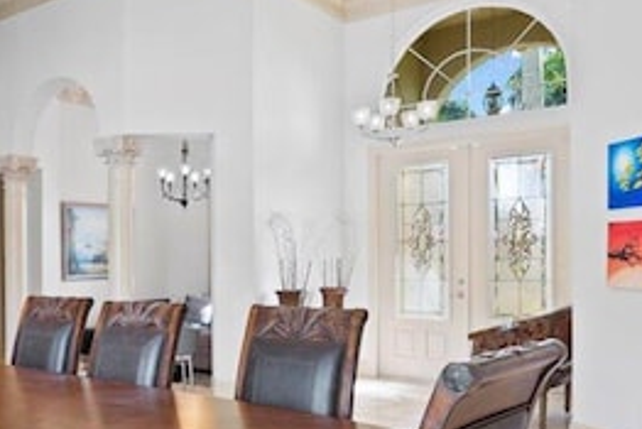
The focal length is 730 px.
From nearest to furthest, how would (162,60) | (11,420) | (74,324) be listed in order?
(11,420) → (74,324) → (162,60)

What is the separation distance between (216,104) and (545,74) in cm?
288

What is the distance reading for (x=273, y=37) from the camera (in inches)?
256

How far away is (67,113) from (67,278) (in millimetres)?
1928

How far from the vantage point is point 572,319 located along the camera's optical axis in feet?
17.4

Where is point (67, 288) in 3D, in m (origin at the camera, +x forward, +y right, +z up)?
(7.69, -2.81, -0.81)

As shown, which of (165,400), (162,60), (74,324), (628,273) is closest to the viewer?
(165,400)

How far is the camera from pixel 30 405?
2049 mm

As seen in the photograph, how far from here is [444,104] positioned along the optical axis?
7.41 m

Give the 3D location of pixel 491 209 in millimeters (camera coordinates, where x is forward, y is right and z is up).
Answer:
(7181, 1456, 24)

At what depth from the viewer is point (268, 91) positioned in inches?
253

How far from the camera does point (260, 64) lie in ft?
20.7

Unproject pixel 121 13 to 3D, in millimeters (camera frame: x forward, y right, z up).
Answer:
(5906, -1656, 1652)

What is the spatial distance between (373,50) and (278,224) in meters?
2.13

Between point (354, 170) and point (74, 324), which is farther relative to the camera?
point (354, 170)

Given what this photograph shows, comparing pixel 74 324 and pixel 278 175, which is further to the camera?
pixel 278 175

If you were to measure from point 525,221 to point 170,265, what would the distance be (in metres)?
4.47

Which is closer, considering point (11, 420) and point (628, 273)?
point (11, 420)

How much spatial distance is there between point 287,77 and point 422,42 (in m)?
1.53

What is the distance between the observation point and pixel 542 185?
6980 millimetres

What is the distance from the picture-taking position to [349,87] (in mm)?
7610

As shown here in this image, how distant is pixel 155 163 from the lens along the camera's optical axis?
9.46 meters

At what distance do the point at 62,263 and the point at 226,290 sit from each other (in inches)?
103
